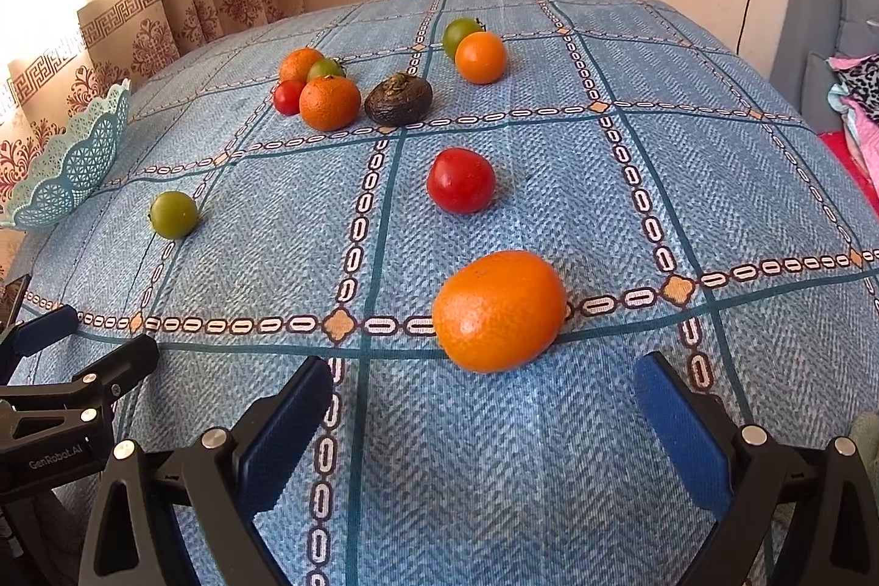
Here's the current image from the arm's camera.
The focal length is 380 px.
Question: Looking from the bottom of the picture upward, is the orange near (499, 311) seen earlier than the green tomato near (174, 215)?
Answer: Yes

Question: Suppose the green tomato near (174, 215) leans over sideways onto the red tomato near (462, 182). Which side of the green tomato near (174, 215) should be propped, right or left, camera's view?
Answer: Right

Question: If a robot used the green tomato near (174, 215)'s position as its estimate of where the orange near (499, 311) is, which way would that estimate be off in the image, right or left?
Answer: Left

